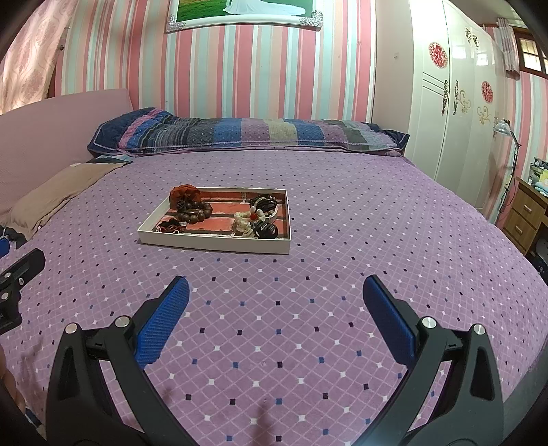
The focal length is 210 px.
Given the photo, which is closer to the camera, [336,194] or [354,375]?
[354,375]

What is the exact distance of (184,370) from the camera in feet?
0.653

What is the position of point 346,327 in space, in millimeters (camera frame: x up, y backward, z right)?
(-160, -269, 108)

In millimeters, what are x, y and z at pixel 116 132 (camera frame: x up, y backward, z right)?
(615, -1115, -1127)

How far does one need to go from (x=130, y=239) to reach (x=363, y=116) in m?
2.034

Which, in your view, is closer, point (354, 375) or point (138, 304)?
point (354, 375)

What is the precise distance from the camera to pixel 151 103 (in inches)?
60.09

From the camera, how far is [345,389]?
18.4 centimetres

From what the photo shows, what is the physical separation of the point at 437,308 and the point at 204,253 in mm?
465

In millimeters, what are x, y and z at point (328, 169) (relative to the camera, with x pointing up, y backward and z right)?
(220, -915, 247)

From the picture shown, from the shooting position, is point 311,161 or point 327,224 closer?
point 327,224

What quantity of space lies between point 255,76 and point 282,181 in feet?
4.386

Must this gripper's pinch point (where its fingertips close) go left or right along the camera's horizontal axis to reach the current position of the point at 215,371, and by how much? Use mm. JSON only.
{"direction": "left", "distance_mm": 73}

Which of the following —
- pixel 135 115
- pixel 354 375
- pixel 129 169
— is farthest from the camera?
pixel 135 115

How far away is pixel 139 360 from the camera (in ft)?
0.157

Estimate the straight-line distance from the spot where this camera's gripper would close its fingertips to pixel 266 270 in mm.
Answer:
254

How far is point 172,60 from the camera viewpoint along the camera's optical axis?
1.345 metres

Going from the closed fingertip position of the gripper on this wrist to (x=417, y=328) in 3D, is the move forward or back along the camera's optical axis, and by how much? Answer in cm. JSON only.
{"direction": "back", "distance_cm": 7.3}

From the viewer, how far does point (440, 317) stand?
0.253 m

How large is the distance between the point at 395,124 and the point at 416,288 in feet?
4.938

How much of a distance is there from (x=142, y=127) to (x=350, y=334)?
1620 millimetres

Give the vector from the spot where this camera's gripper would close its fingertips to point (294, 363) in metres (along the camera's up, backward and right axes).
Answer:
(-0.146, -0.091, 0.026)

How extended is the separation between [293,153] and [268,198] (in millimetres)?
627

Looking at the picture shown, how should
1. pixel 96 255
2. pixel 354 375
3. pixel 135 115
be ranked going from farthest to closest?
pixel 135 115 → pixel 96 255 → pixel 354 375

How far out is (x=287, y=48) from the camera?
1.381 metres

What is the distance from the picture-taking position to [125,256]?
370 millimetres

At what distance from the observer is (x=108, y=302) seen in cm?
26.2
